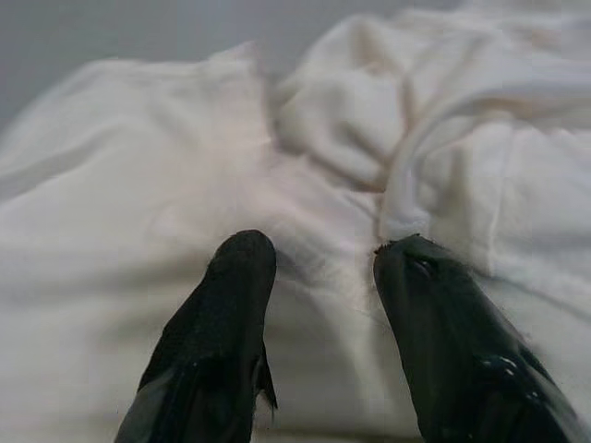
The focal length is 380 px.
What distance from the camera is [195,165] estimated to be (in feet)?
0.416

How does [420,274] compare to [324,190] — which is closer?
[420,274]

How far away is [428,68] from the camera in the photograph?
11.3 centimetres

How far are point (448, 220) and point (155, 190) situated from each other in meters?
0.091

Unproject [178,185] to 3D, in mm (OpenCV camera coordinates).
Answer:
(-40, -14, 124)

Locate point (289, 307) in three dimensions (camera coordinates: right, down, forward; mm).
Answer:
(-3, 23, 106)

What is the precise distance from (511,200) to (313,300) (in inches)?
2.24

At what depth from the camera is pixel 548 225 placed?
8.9cm

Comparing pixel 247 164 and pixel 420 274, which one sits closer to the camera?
pixel 420 274

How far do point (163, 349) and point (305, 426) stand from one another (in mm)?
49

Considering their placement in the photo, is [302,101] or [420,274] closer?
[420,274]

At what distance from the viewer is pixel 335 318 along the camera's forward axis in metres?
0.103

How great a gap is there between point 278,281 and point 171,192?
4.7 centimetres

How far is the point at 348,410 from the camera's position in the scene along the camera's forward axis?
9.4 centimetres

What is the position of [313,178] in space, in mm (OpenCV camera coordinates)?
(4, -15, 117)

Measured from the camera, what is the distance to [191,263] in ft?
0.365

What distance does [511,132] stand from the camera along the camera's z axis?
0.099 meters

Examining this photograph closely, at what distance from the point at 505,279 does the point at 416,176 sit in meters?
0.034

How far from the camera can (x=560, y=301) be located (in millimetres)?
90

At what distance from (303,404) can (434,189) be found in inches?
2.60

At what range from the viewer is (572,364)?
101 mm
